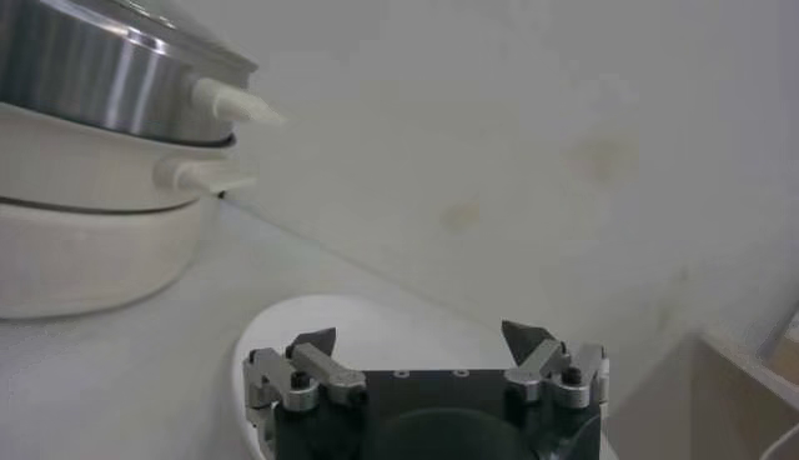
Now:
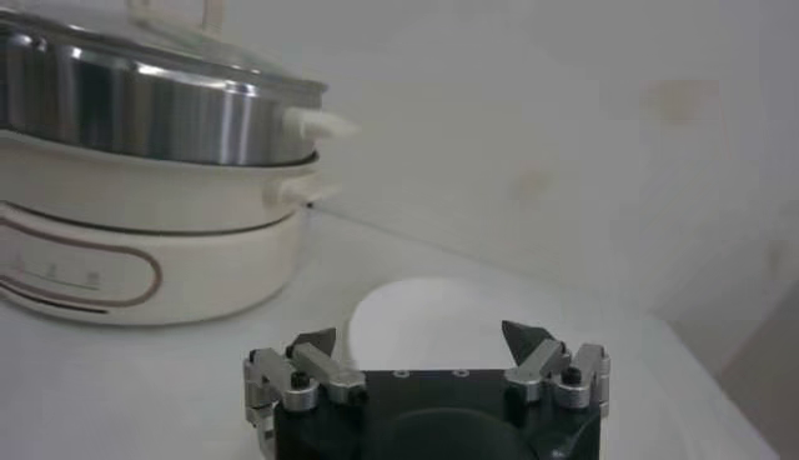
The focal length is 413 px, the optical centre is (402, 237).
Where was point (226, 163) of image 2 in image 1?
[113, 127]
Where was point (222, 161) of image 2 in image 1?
[108, 125]
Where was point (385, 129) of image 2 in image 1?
[317, 130]
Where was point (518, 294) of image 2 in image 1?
[430, 322]
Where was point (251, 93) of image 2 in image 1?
[160, 49]
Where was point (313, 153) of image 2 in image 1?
[230, 137]
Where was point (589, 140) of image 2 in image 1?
[518, 179]
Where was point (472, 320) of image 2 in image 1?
[380, 346]
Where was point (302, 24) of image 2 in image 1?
out of view
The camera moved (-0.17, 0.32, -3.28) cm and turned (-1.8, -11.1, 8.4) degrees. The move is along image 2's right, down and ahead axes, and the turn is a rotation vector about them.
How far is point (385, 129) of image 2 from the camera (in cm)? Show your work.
Same point in image 1: (317, 130)
Lens distortion: small
Corrected for the turn = (317, 130) rotated by (1.8, 11.1, -8.4) degrees = (382, 126)
Parallax in x = 382 - 385 = -3 px, too small to triangulate
Depth by eye: about 67.9 cm
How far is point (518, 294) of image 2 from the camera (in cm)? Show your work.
Same point in image 1: (430, 322)
Lens distortion: small
Corrected for the turn = (430, 322) rotated by (1.8, 11.1, -8.4) degrees = (524, 300)
Parallax in x = 524 - 518 = 6 px, too small to triangulate
Depth by eye: about 60.8 cm
